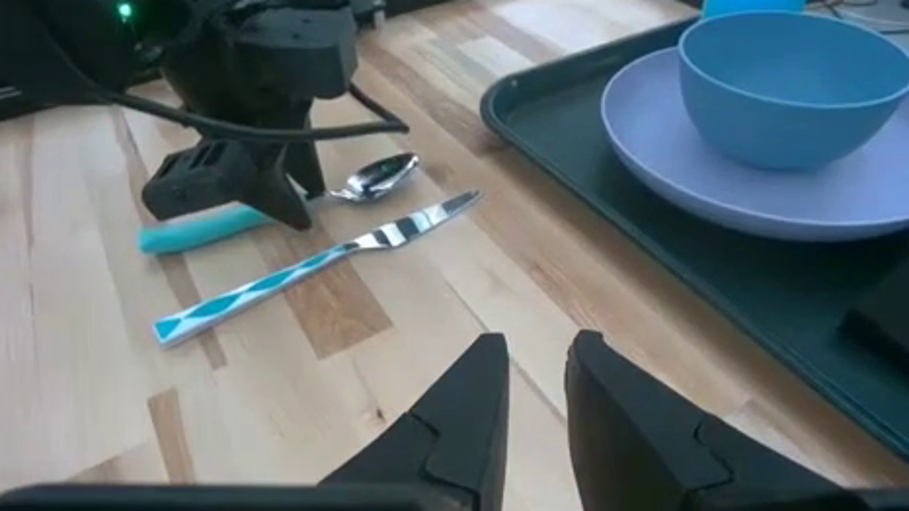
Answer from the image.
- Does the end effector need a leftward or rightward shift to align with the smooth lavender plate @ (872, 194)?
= right
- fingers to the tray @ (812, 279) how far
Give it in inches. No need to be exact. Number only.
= 13
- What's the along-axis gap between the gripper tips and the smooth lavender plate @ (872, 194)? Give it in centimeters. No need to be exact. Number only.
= 31
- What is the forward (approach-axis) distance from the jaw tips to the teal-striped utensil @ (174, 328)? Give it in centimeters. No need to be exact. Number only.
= 22
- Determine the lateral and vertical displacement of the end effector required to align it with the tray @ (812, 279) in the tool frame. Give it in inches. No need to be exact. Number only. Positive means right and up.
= (8, -4)
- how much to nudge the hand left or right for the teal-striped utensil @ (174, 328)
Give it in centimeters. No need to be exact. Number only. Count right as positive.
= -18
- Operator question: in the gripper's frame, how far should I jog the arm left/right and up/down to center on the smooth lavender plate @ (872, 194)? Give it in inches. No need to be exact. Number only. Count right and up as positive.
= (10, -2)
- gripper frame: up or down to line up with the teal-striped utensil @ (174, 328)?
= down
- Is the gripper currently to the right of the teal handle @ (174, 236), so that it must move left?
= Yes
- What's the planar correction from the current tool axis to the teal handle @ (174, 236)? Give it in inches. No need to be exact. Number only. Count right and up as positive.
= (-8, -3)
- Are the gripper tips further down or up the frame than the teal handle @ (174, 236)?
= Down
